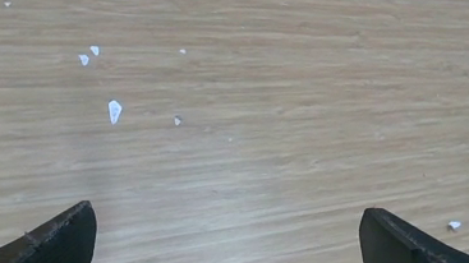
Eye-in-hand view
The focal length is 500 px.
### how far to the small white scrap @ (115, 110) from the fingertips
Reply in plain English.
228mm.

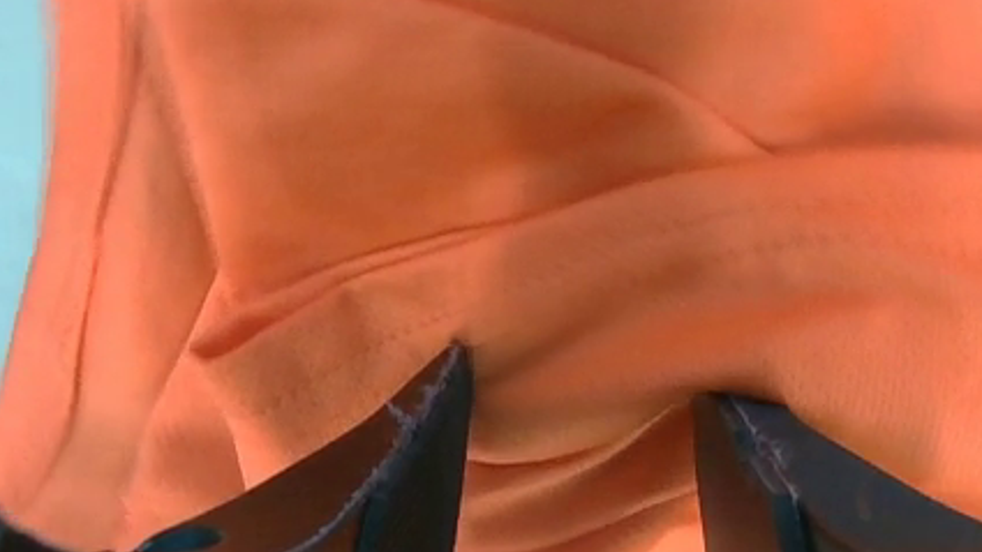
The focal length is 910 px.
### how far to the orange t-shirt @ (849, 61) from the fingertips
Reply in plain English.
64mm.

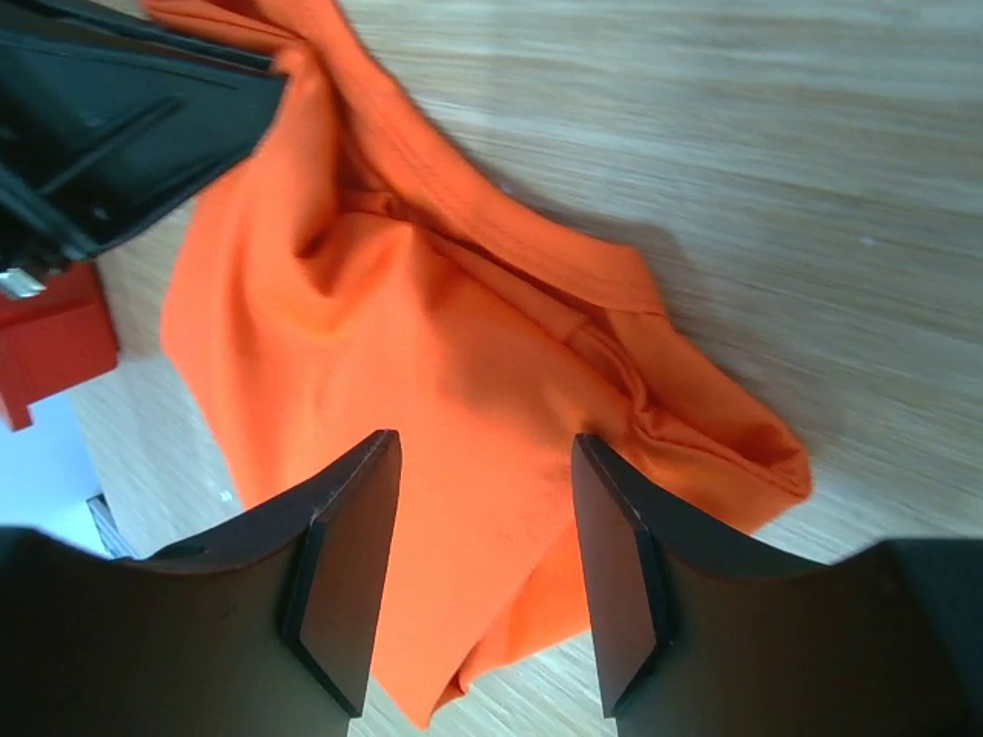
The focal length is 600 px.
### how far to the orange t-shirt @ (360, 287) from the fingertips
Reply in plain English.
57mm.

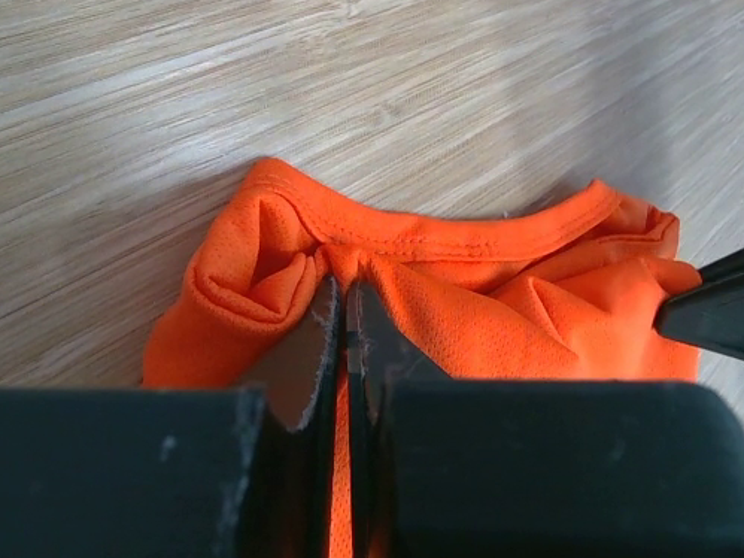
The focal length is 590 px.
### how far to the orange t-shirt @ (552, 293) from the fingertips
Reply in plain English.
66mm.

